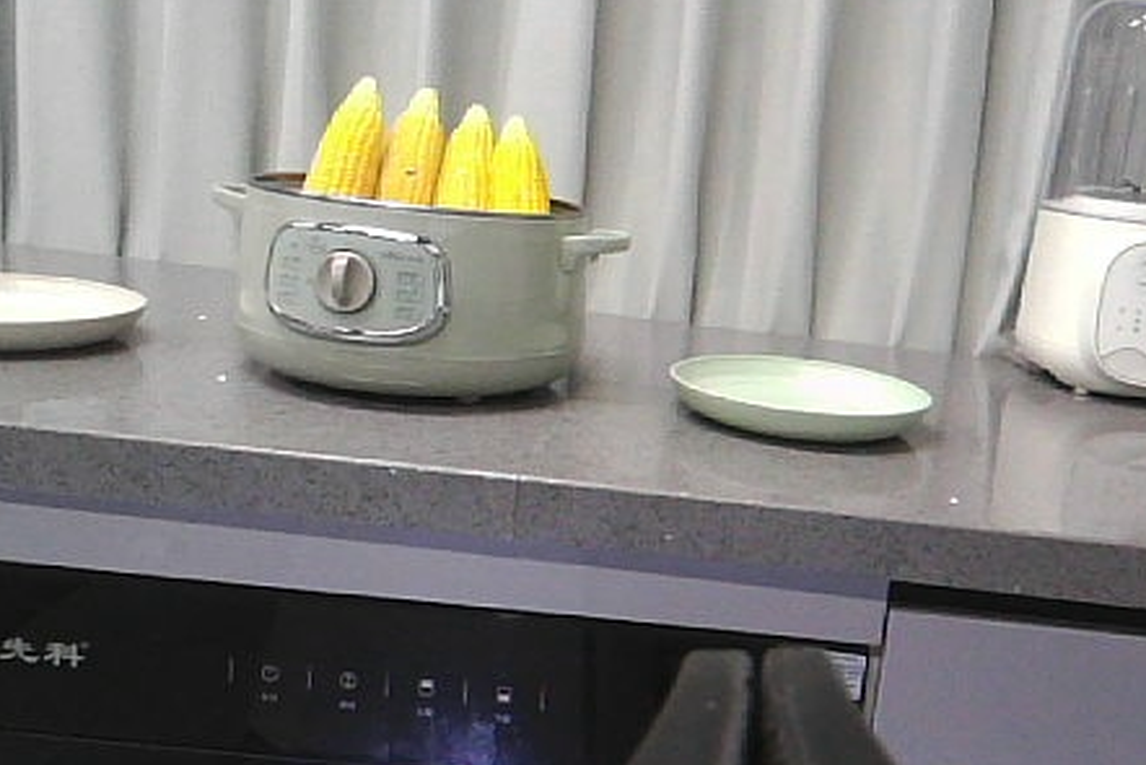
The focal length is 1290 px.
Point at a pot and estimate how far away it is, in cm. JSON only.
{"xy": [385, 296], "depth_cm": 82.9}
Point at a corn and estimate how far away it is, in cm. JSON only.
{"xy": [351, 146], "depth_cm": 96.0}
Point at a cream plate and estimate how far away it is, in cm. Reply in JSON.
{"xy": [794, 387], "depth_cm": 102.5}
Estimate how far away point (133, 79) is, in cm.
133.3
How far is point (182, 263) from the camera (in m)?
1.360
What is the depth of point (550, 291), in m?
0.896
